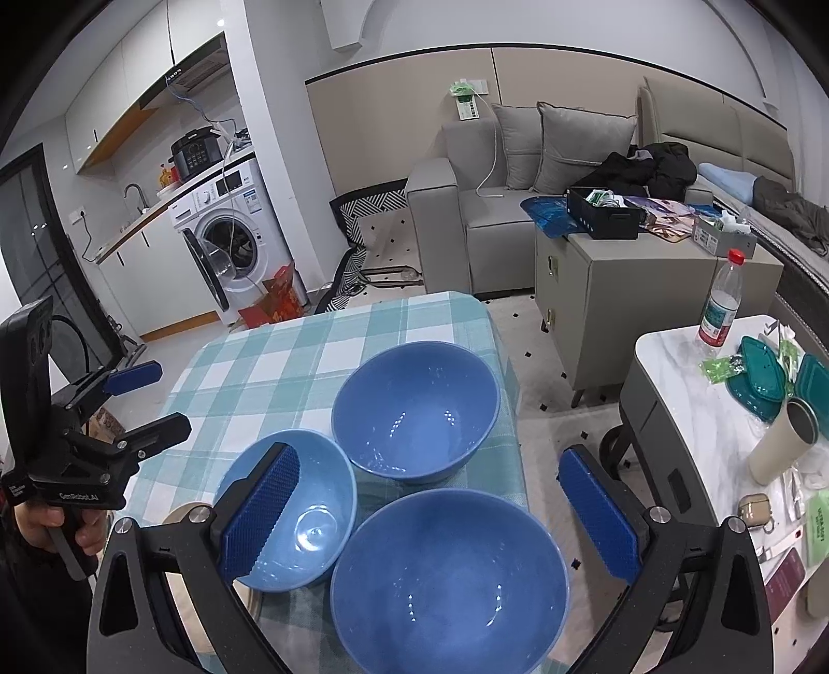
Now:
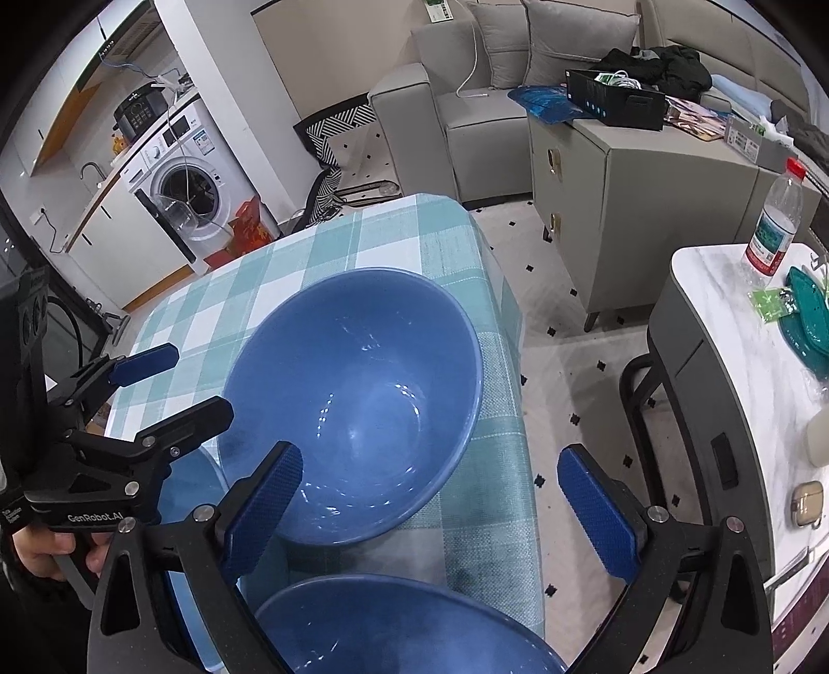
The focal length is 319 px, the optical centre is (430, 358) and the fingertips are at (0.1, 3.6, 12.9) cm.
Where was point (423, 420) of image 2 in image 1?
[458, 435]
